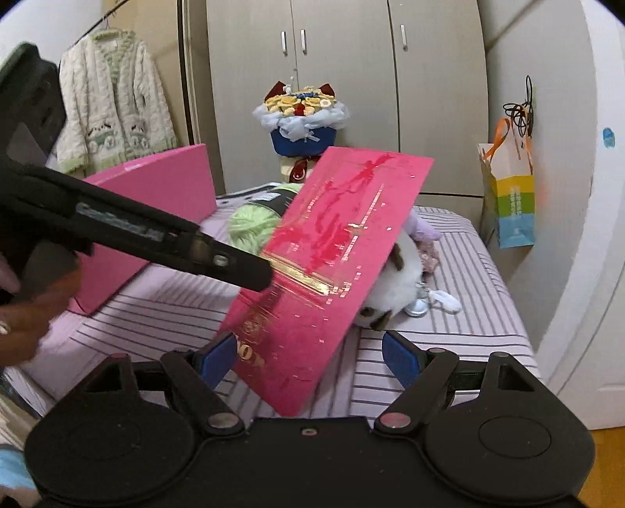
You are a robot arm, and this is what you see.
The z-distance from the camera to the white plush at 399,289 is 18.2 centimeters.
Pixel 139,175 appears at a camera distance of 27.8 centimeters.
Looking through the camera, pixel 291,53 is about 85.0 centimeters away.
The estimated distance from the white plush at 399,289 to pixel 139,175 is 29.4 centimeters.
In this image, the depth of pixel 270,58 is roughly 86.9 centimeters.
Of pixel 466,114 and pixel 452,210, the camera is closer to pixel 466,114.
The real-world distance between pixel 466,114 and pixel 270,58 is approximately 75.1 centimeters.
The vector from pixel 291,53 to pixel 452,210 has a length of 85.8 centimeters.
